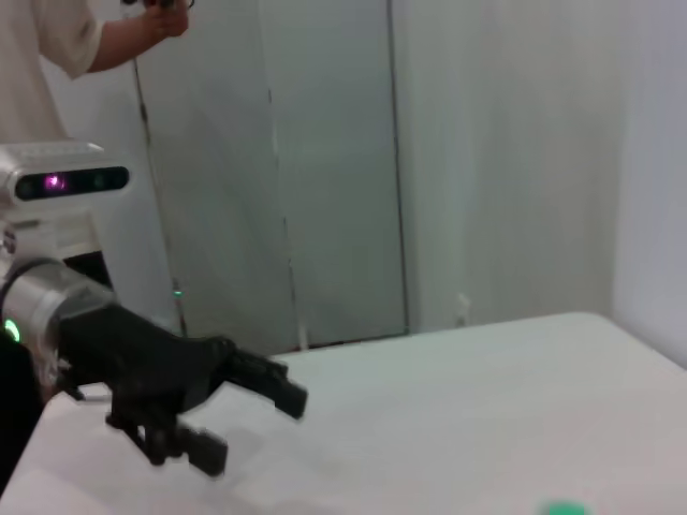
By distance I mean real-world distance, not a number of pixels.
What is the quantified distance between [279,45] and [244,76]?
125 millimetres

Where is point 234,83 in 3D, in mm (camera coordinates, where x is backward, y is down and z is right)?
(-1710, -462, -304)

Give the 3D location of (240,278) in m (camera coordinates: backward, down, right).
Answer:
(-1.987, 0.059, -0.336)

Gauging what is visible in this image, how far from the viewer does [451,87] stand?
4.104 feet

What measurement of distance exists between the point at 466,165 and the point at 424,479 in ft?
2.74

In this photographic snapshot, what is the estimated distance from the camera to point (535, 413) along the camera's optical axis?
575mm

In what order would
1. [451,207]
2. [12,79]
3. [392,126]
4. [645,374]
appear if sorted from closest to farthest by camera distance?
[645,374]
[12,79]
[451,207]
[392,126]

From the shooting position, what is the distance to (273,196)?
1.85 m

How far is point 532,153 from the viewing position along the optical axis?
0.97m

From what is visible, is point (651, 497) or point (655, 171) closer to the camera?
point (651, 497)

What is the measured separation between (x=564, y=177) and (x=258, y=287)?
1259 mm

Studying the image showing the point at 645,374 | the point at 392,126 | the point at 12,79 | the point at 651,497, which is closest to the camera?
the point at 651,497

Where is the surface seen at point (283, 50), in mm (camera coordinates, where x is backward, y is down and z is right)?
(-1666, -532, -170)

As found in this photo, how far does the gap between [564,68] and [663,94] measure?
272 millimetres

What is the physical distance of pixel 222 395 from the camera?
63.6 centimetres

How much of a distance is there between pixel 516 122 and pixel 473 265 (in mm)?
364

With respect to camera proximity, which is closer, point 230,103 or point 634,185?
point 634,185

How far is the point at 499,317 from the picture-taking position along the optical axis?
1196 millimetres

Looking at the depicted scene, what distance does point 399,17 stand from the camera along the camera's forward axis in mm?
1511

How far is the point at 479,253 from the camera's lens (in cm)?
125.4

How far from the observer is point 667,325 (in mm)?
657

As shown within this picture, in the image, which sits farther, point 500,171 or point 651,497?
point 500,171

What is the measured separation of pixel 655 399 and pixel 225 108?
4.620 ft
